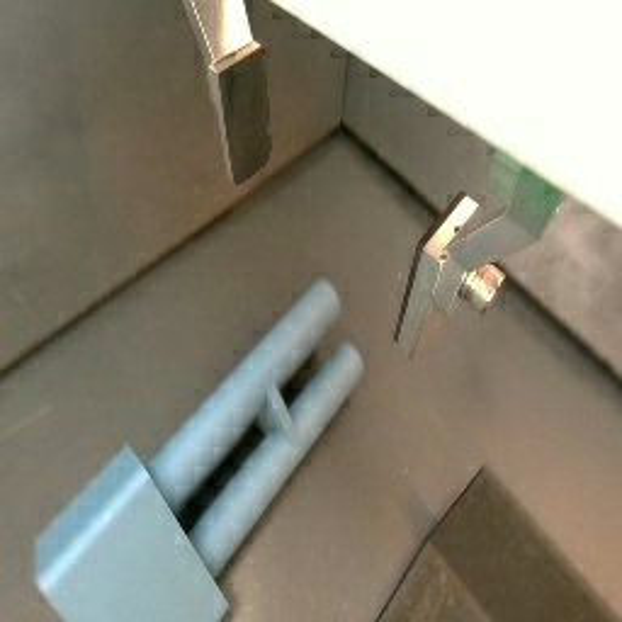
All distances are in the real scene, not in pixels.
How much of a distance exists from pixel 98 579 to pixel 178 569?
1.11 inches

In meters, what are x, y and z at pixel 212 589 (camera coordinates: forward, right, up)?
(0.154, -0.037, -0.086)

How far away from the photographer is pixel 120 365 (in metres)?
0.23

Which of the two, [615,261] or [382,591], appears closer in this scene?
[382,591]

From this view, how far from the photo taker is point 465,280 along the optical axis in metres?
0.11

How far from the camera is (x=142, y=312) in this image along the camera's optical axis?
0.24m

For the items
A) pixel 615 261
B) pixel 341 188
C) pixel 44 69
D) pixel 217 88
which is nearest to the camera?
pixel 217 88

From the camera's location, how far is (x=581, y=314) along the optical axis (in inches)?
9.69

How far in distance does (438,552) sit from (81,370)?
214mm

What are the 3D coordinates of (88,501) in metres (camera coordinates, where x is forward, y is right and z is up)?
(0.142, -0.081, -0.054)

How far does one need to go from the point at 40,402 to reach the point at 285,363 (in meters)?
0.15

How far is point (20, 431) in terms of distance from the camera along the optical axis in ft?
0.68

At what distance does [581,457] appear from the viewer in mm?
223

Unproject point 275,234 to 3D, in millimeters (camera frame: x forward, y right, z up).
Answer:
(281, -21, 42)

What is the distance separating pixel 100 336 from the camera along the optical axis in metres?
0.24

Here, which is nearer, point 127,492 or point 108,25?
point 127,492

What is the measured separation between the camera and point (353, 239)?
0.28 meters

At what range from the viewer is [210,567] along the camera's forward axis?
0.524 ft

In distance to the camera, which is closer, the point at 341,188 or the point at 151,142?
the point at 151,142

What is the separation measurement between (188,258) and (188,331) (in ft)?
0.15

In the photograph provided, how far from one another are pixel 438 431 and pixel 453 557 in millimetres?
54

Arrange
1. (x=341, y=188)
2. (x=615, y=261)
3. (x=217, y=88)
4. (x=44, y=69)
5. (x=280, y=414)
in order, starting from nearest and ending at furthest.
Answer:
(x=217, y=88) < (x=280, y=414) < (x=44, y=69) < (x=615, y=261) < (x=341, y=188)

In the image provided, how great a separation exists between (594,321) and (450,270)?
0.20m
